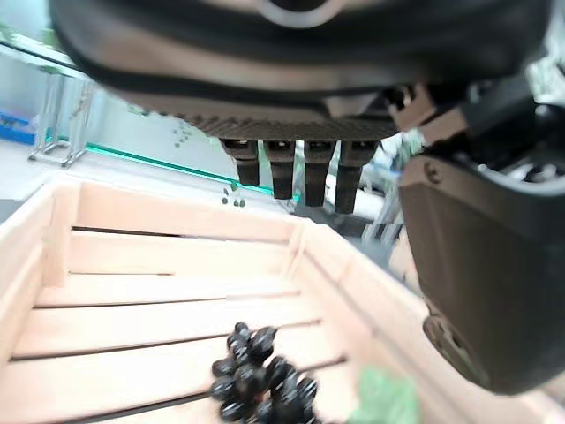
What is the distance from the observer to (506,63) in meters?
0.046

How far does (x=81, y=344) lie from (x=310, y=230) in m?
0.317

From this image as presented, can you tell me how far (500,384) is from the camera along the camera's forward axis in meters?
0.072

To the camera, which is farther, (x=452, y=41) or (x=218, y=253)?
(x=218, y=253)

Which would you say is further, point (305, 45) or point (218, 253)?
point (218, 253)

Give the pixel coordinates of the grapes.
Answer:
[257, 375]

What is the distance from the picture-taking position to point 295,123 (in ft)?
0.221

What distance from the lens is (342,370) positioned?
0.314 m

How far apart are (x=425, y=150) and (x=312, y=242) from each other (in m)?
0.385

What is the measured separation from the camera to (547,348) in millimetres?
62

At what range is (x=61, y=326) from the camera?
0.829 ft

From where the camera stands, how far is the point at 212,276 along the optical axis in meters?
0.397

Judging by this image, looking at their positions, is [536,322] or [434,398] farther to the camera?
[434,398]

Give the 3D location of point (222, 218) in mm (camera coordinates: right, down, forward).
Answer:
(-104, -3, 392)

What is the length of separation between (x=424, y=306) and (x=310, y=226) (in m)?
0.216

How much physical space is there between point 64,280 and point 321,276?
12.62 inches

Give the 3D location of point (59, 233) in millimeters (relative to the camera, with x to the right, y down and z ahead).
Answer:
(-244, 14, 280)

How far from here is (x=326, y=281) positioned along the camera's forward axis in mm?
407
